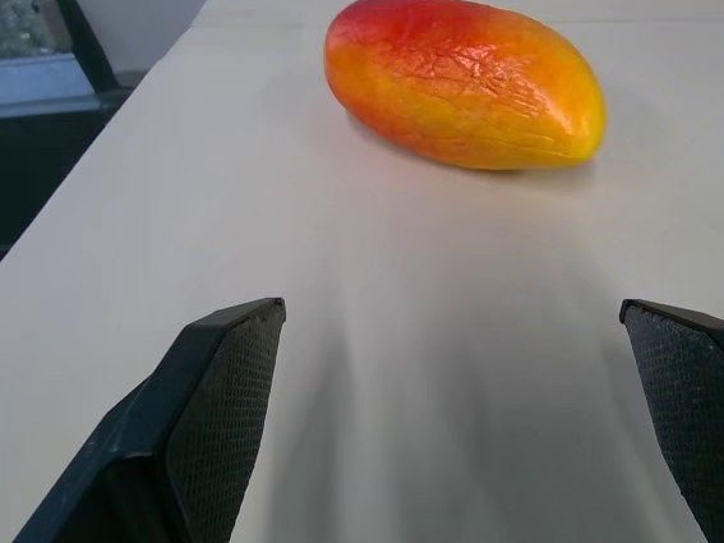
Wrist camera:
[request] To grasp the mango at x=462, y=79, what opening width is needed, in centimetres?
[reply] 5.3
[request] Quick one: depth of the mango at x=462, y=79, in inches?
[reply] 6.3
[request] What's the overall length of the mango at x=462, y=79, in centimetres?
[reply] 10.1
